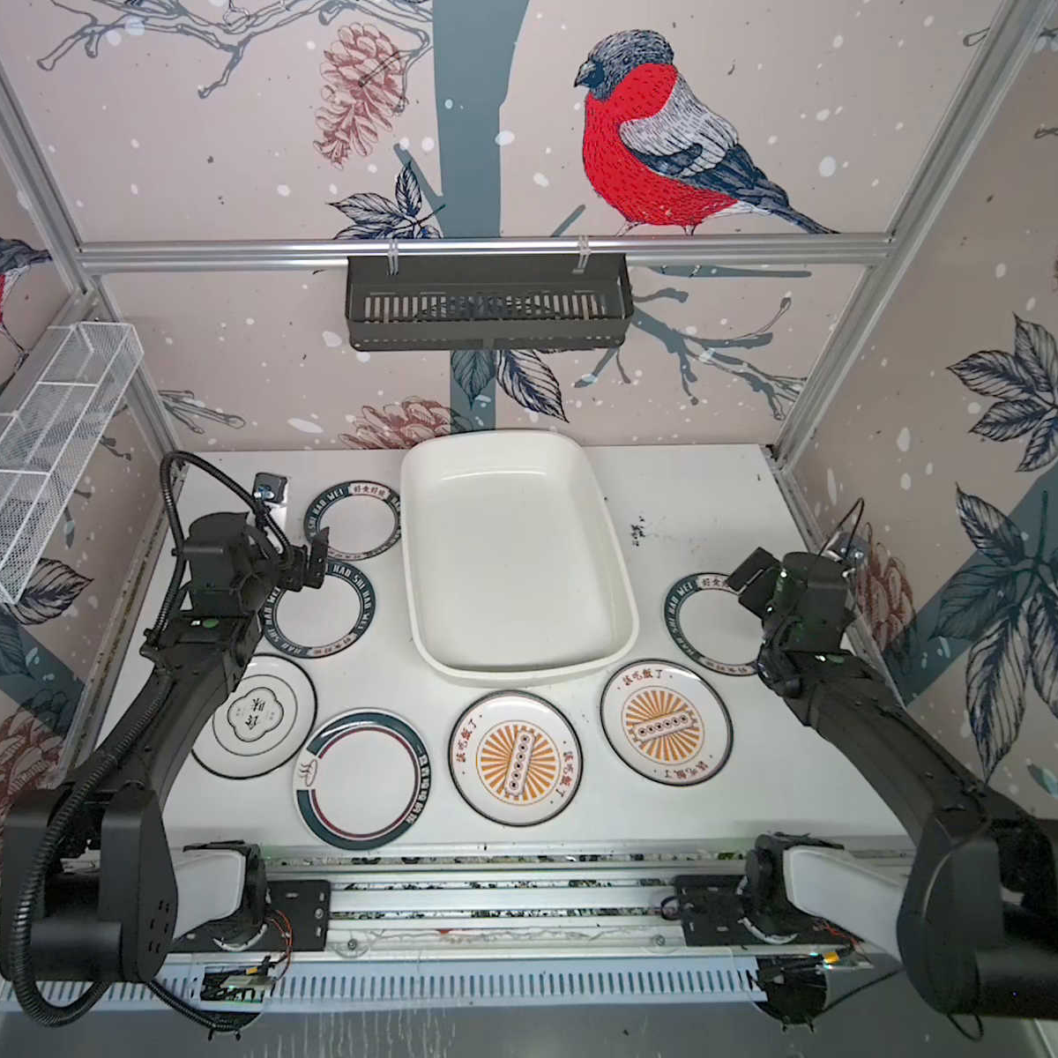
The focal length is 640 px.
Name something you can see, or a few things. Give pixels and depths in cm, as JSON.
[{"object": "horizontal aluminium frame bar", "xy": [574, 253], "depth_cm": 92.2}, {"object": "white plastic bin", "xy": [517, 569], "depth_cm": 105.3}, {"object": "black wire shelf basket", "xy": [428, 302], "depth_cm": 95.7}]
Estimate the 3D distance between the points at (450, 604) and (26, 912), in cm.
68.9
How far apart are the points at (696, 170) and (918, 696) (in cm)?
81.3
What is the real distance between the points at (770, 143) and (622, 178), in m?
0.19
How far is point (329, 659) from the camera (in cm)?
94.1
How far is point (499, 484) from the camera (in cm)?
116.9
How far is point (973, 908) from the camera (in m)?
0.41
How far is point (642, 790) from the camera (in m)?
0.84
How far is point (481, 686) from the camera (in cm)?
93.3
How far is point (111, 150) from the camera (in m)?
0.85
